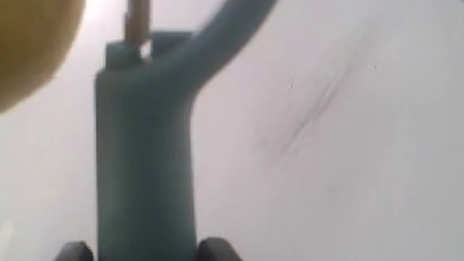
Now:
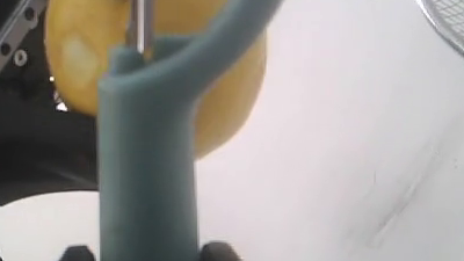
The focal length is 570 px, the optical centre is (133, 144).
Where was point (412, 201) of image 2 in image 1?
[329, 105]
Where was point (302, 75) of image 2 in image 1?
out of view
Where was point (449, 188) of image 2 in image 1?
[367, 90]
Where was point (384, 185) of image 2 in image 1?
[302, 89]
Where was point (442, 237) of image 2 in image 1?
[358, 143]
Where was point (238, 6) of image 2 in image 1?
moved
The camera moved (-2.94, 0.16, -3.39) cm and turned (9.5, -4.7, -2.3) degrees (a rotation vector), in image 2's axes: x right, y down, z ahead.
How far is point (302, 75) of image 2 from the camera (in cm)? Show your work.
Same point in image 1: out of view, so can't triangulate
Estimated depth ≈ 39.2 cm
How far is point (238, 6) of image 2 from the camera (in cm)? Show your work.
Same point in image 1: it moved, so can't triangulate
Estimated depth ≈ 10.2 cm
